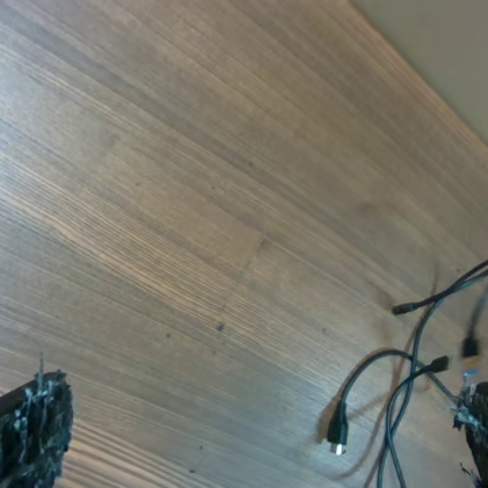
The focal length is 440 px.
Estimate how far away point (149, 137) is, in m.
0.394
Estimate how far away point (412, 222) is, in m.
0.530
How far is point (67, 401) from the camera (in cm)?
9.5
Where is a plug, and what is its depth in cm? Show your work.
Pixel: (336, 431)
Edges: (337, 403), (337, 454)
Size in the image = 454 - 403 = 51 px
Physical size: about 5.6 cm
Depth = focal length * physical size / size in the image = 440 * 5.6 / 51 = 48.3 cm
